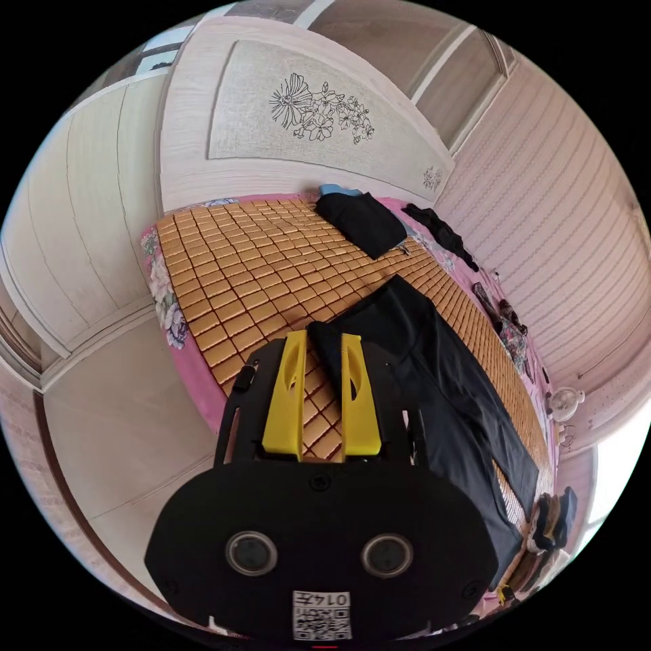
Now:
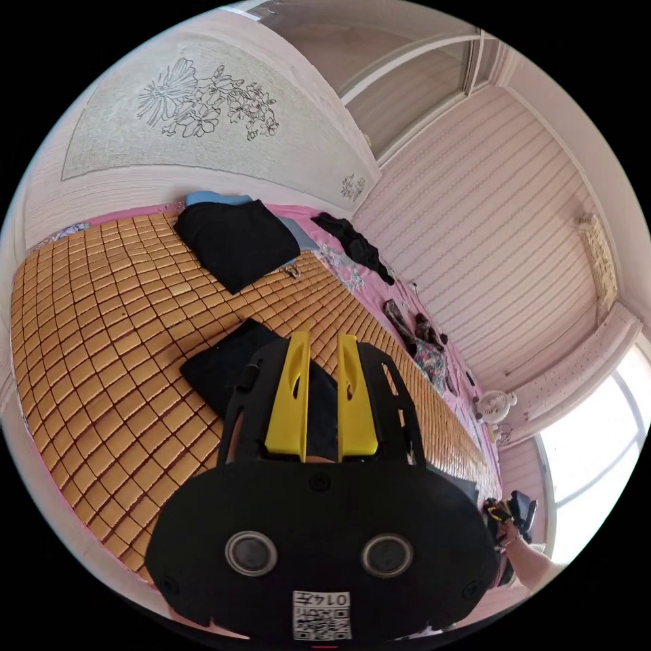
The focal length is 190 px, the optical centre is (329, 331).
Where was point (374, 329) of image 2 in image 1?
[467, 305]
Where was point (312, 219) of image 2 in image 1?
[403, 210]
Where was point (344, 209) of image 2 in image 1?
[426, 199]
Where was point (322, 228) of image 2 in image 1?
[412, 217]
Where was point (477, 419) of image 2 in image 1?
[547, 414]
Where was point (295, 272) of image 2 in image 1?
[406, 250]
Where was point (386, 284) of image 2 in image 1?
[472, 270]
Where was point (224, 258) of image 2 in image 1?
[362, 234]
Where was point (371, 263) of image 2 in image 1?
[457, 250]
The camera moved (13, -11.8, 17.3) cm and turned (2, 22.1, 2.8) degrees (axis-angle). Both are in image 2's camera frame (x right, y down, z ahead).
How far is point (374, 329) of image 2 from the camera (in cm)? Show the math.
Same point in image 1: (467, 305)
Lens distortion: too large to triangulate
Depth ~ 80.6 cm
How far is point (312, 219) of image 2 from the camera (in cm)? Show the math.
Same point in image 1: (403, 210)
Lens distortion: too large to triangulate
Depth ~ 117.6 cm
